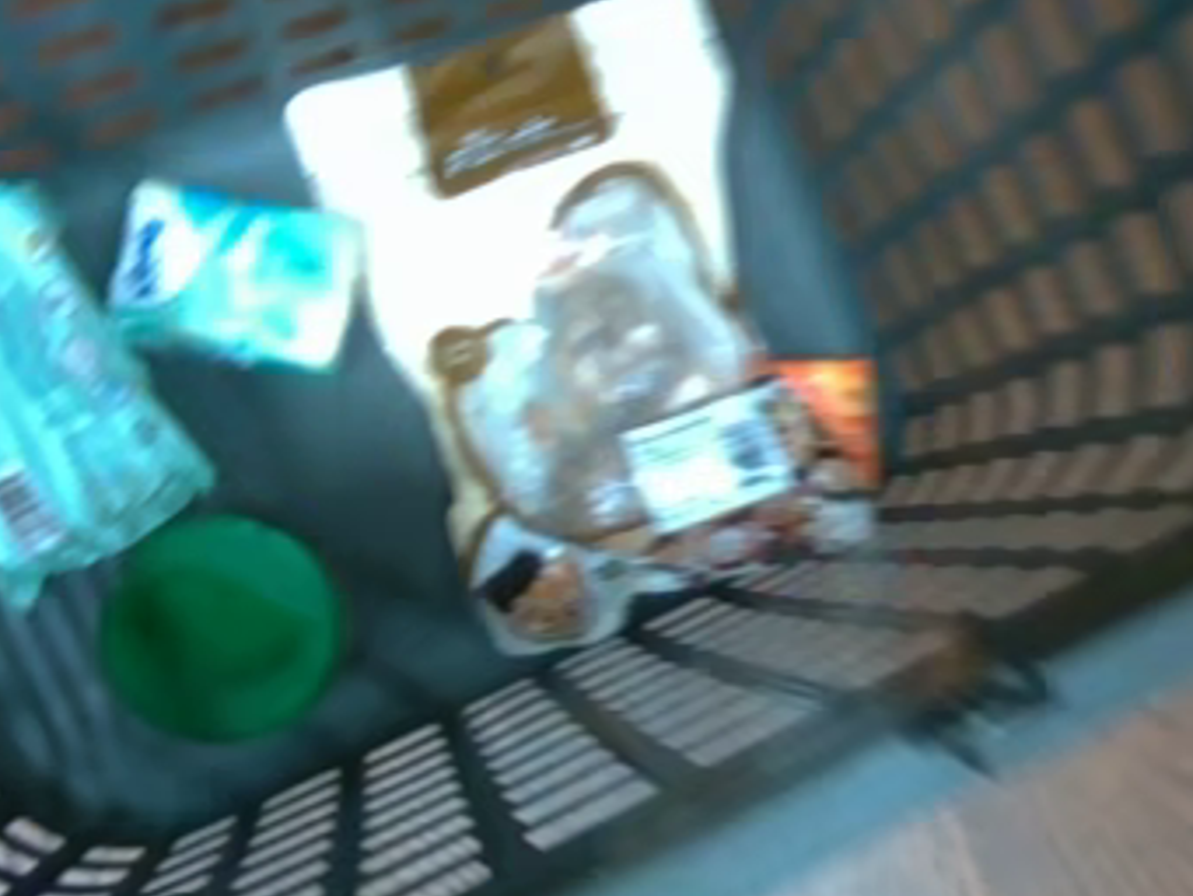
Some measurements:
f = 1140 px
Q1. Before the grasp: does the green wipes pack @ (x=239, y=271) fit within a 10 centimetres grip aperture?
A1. yes

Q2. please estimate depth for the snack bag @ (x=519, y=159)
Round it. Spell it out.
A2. forty-one centimetres

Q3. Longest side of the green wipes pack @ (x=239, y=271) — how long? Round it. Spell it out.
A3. eight centimetres

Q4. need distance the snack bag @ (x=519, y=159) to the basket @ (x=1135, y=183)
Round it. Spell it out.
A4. twenty-one centimetres

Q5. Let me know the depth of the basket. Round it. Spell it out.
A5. thirty-one centimetres

